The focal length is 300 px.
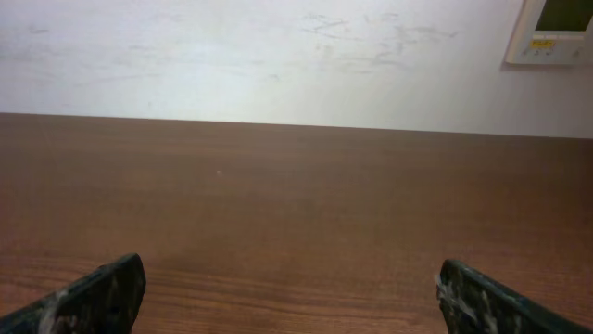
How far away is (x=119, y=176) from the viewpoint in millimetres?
447

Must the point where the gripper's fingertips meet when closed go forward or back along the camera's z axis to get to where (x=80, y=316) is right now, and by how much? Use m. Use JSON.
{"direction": "back", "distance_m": 0.029}

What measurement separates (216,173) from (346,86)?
0.30 m

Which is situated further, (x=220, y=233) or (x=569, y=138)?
(x=569, y=138)

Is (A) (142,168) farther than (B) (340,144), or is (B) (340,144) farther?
(B) (340,144)

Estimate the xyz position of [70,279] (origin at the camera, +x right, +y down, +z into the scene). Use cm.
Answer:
(-21.7, 11.1, 28.9)

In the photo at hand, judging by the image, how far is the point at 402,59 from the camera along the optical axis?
548 mm

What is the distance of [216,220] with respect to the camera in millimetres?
369

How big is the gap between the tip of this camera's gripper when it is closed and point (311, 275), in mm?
219

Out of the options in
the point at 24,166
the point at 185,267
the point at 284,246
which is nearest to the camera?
the point at 185,267

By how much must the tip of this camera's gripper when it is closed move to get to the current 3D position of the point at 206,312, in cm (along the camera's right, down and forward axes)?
(-7.7, 9.4, 16.9)

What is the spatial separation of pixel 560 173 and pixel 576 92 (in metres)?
0.19

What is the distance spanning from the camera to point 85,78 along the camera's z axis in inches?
23.90

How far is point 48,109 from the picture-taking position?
2.125 feet

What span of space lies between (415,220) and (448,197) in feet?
0.27

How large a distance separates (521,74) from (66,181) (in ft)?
2.56

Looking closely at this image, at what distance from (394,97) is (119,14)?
535 millimetres

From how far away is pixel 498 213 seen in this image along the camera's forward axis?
0.39 metres

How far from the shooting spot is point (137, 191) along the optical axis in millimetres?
415

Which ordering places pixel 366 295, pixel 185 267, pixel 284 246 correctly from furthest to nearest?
pixel 284 246
pixel 185 267
pixel 366 295

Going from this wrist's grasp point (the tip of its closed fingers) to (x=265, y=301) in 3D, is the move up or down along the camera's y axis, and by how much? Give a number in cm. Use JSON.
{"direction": "down", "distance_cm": 8.9}

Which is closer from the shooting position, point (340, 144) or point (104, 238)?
point (104, 238)

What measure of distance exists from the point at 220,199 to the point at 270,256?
0.12 metres

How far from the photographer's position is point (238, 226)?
1.179ft

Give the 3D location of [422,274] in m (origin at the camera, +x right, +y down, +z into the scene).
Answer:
(0.130, 0.110, 0.303)

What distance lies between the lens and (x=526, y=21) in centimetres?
49.4

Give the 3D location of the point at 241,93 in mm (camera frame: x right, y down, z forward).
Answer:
(-105, -144, 600)
